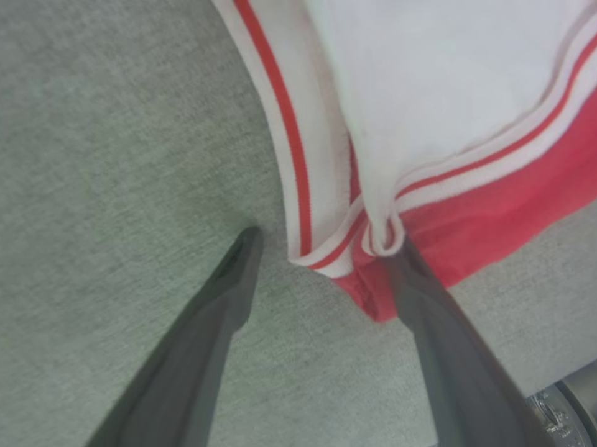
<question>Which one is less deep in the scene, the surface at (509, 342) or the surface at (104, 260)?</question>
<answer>the surface at (104, 260)</answer>
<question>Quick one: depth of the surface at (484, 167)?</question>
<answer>9.3cm</answer>
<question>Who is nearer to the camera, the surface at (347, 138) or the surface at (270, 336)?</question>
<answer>the surface at (347, 138)</answer>
